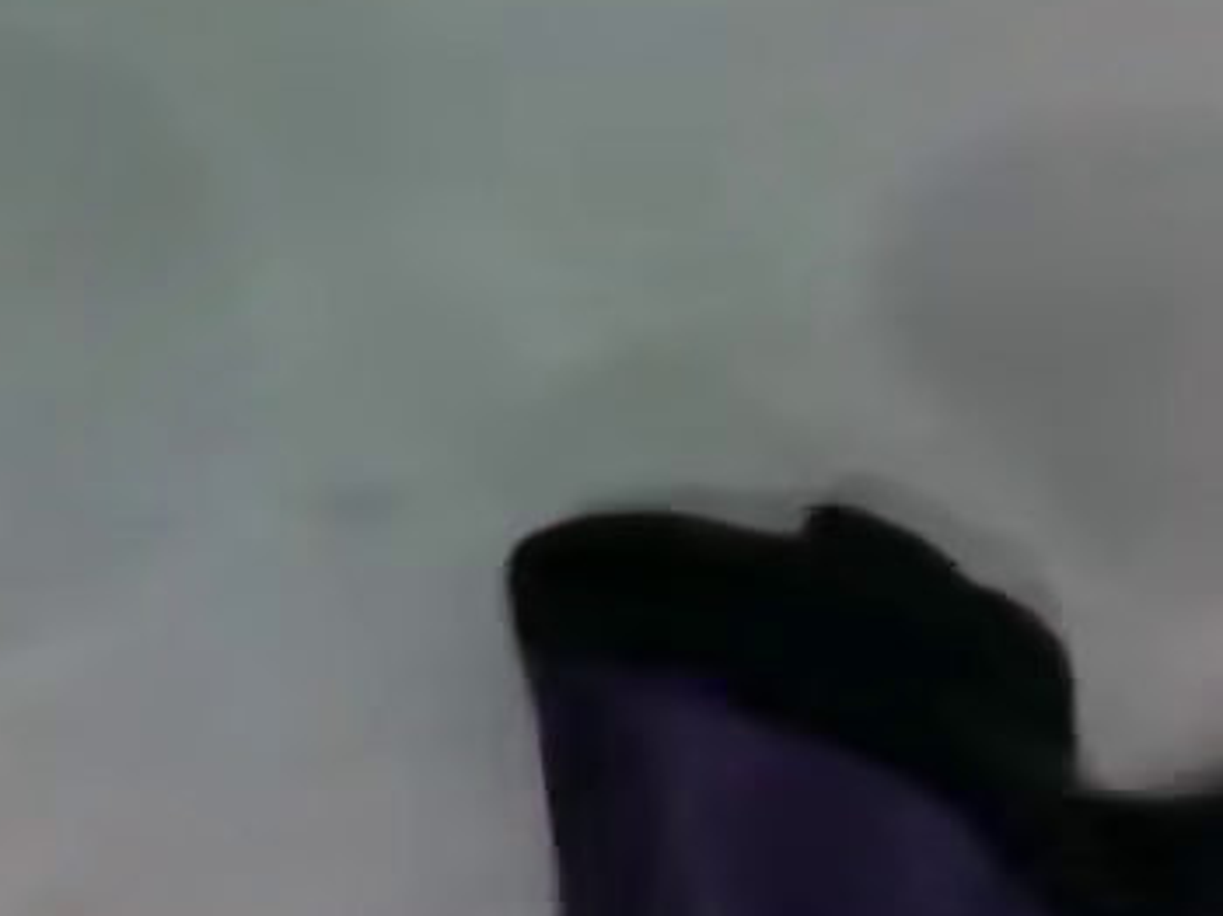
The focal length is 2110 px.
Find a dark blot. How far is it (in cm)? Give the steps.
Location: (1154, 298)
Edge pixels: (1139, 117), (1139, 564)
Apparent size = 564 - 117 = 447 px
Physical size ~ 5.2 cm
Depth = focal length * physical size / apparent size = 2110 * 5.2 / 447 = 24.5 cm
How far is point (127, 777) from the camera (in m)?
0.231
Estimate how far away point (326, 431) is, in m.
0.241
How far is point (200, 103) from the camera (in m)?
0.250
